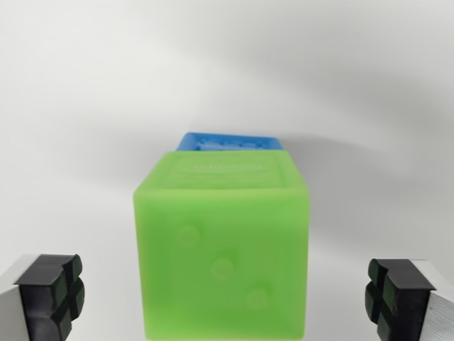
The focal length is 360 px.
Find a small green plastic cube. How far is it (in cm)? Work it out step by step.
Pixel: (223, 216)
Edges: (138, 245), (307, 245)
Size in the image = 307 − 138 = 169 px
Physical size ≈ 5.3 cm
Depth = focal length × physical size ÷ size in the image = 360 × 5.3 ÷ 169 = 11.3 cm
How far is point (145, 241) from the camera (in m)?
0.110
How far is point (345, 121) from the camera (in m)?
0.206
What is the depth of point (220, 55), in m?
0.195
